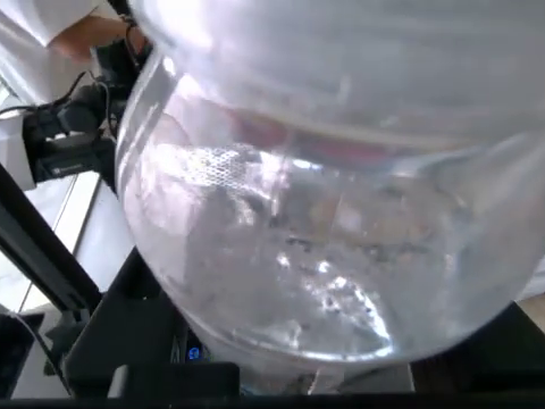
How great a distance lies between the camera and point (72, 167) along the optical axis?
23.15 inches

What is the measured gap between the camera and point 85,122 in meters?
0.56

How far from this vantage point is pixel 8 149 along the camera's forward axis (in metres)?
0.54

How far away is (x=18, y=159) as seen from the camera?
1.812 feet

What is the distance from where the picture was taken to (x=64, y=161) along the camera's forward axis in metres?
0.58

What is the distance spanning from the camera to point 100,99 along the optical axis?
561 millimetres

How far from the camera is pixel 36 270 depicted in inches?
13.44
